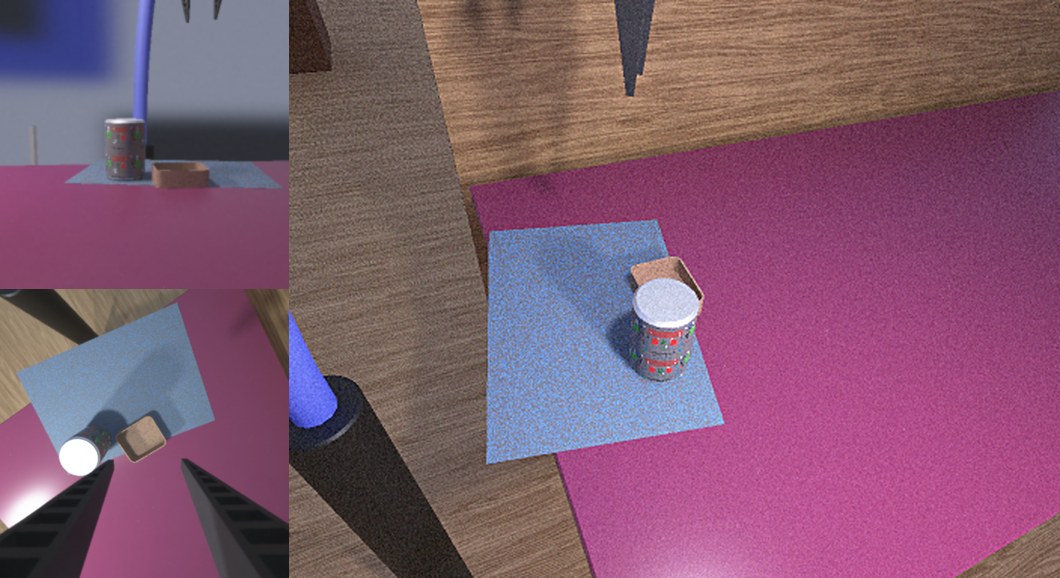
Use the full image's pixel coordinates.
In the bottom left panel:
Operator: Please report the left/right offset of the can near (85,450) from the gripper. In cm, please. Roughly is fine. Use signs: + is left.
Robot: +11
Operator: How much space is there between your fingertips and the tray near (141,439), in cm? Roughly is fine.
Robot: 29
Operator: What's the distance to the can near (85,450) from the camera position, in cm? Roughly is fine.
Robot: 32
